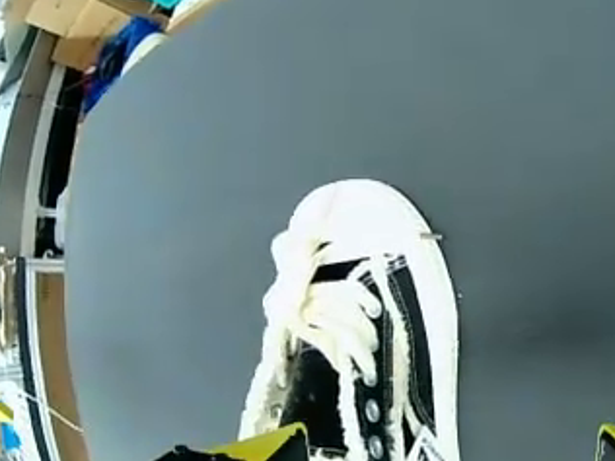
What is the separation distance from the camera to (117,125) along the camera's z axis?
56.6 centimetres

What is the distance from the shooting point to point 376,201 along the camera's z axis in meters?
0.23

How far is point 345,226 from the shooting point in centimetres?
22.6

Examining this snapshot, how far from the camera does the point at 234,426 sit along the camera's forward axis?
13.42 inches

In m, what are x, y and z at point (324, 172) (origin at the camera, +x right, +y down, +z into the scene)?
(0.011, -0.044, 0.311)

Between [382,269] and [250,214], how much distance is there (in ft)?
0.56

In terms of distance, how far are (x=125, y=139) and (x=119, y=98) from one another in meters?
0.10

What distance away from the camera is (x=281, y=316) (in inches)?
7.99

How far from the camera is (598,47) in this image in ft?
0.66

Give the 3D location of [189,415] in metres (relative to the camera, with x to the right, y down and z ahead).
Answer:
(-0.134, 0.180, 0.383)

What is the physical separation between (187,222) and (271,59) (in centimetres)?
17.6

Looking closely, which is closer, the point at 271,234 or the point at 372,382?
the point at 372,382

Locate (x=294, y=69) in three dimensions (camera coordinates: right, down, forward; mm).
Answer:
(-19, -144, 351)

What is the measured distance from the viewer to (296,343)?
8.39 inches

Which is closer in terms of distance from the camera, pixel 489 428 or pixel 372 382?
pixel 372 382

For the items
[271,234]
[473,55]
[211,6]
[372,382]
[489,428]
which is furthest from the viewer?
[211,6]

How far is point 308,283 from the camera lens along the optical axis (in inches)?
8.12

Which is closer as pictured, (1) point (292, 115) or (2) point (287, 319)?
(2) point (287, 319)

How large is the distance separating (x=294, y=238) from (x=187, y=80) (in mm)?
341

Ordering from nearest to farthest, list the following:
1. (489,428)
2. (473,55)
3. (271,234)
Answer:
1. (489,428)
2. (473,55)
3. (271,234)

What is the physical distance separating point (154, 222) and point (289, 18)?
256mm

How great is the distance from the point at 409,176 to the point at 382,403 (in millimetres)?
150

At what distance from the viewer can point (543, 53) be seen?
0.22 meters
